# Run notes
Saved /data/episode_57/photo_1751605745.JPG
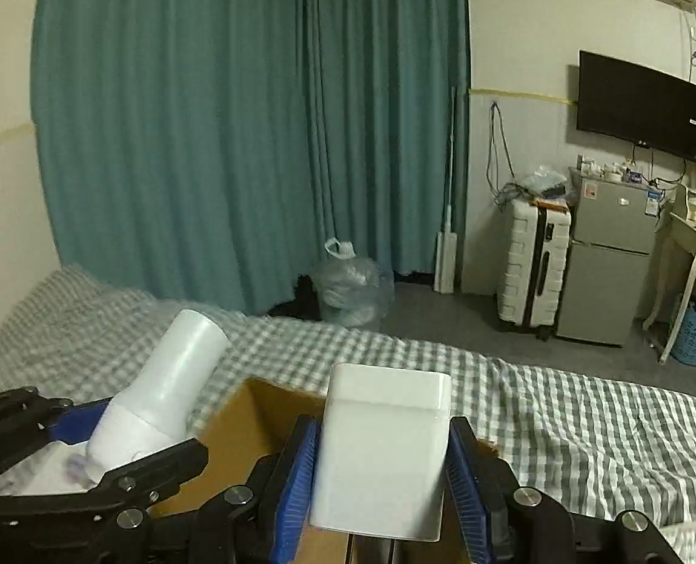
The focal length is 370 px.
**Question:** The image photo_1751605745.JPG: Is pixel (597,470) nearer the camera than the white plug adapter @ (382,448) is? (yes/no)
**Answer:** No

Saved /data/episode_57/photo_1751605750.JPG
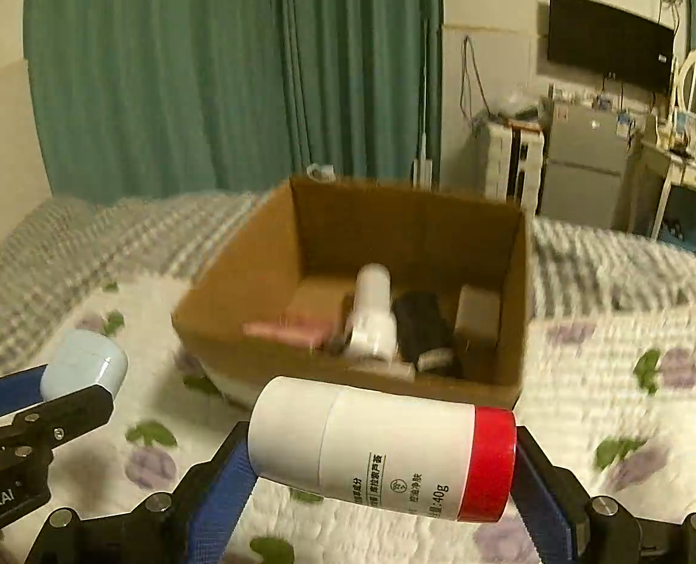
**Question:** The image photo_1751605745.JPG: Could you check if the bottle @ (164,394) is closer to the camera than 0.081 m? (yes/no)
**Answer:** No

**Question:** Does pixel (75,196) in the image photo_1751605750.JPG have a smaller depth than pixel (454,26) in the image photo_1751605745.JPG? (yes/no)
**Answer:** Yes

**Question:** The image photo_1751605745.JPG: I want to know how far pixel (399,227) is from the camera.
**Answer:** 2.21 m

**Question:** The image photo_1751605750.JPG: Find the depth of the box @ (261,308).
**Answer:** 0.33 m

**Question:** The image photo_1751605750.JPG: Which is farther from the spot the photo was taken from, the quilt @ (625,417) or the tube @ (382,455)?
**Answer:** The quilt

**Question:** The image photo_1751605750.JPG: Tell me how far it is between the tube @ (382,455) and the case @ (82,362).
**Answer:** 0.15 m

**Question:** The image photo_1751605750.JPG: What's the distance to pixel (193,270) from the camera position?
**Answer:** 0.43 m

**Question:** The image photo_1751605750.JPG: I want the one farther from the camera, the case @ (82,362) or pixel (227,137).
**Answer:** Pixel (227,137)

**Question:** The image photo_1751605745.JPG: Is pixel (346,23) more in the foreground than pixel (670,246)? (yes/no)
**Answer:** No

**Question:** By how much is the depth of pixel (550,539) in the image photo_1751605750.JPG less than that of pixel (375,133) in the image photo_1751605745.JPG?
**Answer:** 1.98 m

